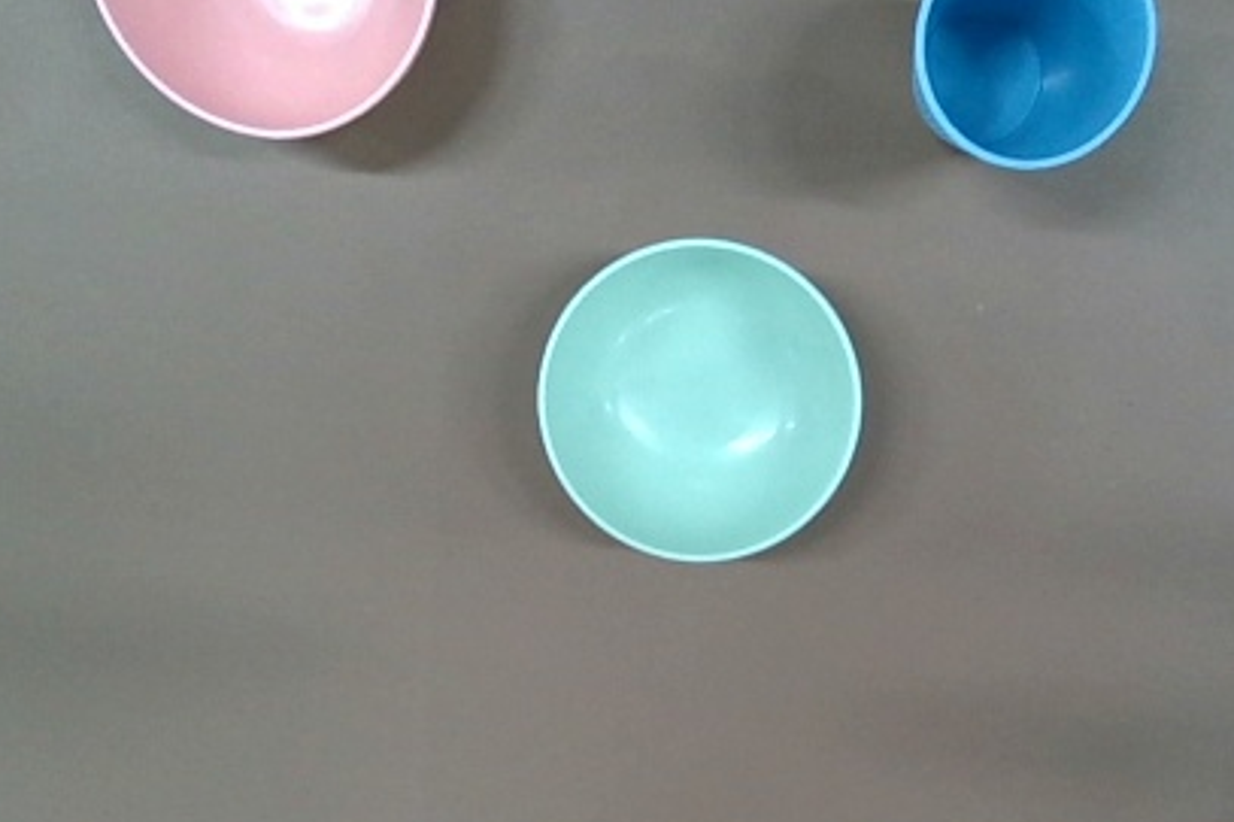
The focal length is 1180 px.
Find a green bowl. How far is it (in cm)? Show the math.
Position in the image: (698, 371)
Edge pixels: (541, 400), (862, 400)
Apparent size = 862 - 541 = 321 px
Real size ≈ 13.6 cm
Depth = focal length * real size / apparent size = 1180 * 13.6 / 321 = 50.0 cm
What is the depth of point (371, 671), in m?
0.583
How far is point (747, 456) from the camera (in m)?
0.541
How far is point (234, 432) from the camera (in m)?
0.549
